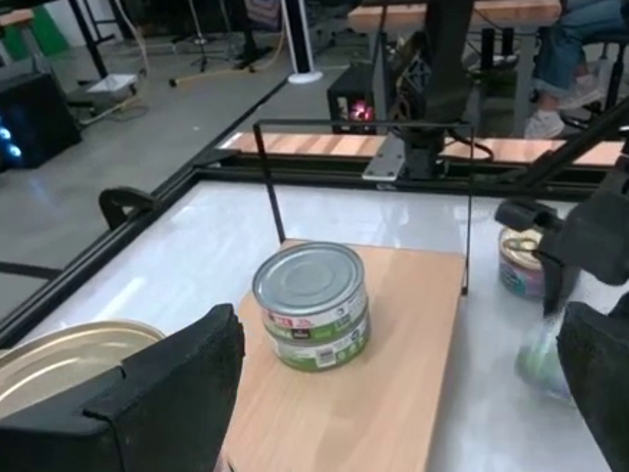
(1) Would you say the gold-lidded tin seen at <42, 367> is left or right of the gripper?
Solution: left
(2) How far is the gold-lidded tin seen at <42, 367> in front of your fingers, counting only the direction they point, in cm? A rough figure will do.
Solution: 5
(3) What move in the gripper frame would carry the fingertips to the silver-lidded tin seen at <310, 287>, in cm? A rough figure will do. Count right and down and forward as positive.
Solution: [-5, 9, 22]
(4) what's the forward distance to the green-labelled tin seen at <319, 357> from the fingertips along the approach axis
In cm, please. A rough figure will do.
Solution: 21
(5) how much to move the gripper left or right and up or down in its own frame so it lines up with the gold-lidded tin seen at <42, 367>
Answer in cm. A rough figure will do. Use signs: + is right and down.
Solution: [-13, 5]
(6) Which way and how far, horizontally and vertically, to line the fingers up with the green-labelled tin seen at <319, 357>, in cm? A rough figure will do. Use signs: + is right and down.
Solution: [-4, 15]
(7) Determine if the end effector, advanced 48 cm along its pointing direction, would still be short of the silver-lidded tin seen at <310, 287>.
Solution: no
